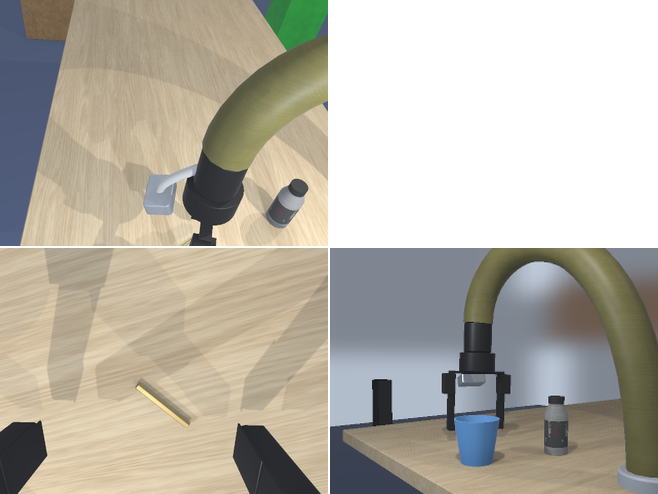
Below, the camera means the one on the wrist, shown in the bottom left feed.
(1) how far forward along the gripper's axis is the driver bit relative to the finger tips
In millimetres, please.
Solution: 19
(2) How far apart sideways are the gripper tips and the driver bit, and in what direction in millimetres? Positive means left.
Solution: -11
(3) State the up/down offset of the driver bit from the gripper's pointing line in the gripper's frame. In millimetres, please. Use signs: + is up.
Solution: +10
